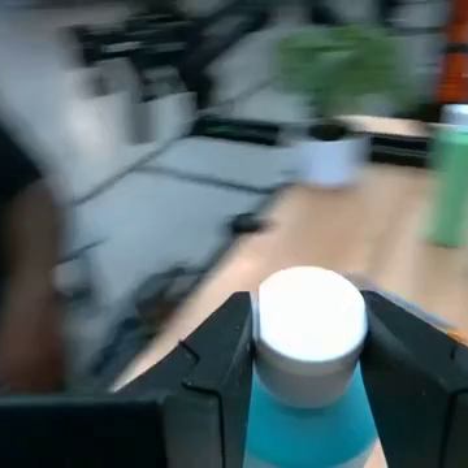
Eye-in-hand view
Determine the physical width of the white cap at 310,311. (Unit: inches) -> Roughly 0.9 in.
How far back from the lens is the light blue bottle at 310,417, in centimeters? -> 10.1 cm, roughly.
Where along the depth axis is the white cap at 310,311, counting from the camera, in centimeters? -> Roughly 9.4 cm from the viewpoint.
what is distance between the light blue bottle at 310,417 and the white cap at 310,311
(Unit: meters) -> That's roughly 0.028 m.
